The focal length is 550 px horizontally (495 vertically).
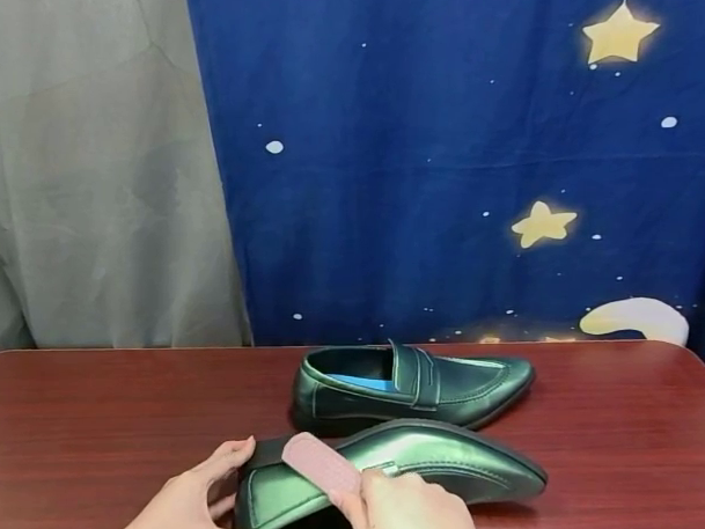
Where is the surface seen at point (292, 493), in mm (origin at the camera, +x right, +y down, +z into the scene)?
(-55, 227, 508)

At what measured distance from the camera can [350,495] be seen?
1.544 feet

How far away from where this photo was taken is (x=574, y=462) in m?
0.62

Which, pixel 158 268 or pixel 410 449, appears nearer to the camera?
pixel 410 449

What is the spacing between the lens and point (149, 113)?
569mm

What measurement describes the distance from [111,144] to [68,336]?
34.6 cm

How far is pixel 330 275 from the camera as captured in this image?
0.70 meters

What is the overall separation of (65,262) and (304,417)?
0.37 m

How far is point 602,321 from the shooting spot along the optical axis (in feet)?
2.52

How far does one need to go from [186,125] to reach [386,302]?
13.97 inches

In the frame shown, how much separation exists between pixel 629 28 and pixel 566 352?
46.2cm

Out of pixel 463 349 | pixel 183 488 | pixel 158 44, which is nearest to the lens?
pixel 183 488

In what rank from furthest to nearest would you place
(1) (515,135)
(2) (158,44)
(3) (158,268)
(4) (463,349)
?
1. (4) (463,349)
2. (3) (158,268)
3. (1) (515,135)
4. (2) (158,44)

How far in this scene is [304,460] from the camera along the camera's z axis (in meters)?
0.50

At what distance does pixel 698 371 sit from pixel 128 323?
2.491 feet

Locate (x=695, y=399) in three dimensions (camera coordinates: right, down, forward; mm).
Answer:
(419, 182, 701)

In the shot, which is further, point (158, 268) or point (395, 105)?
point (158, 268)

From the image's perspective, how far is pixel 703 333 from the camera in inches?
30.02

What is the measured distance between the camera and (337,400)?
61.3cm

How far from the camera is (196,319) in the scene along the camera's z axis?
74.4cm

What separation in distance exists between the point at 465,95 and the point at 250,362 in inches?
18.93

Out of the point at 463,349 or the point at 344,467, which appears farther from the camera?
the point at 463,349

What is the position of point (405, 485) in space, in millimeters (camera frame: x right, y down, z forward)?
(41, 187, 437)
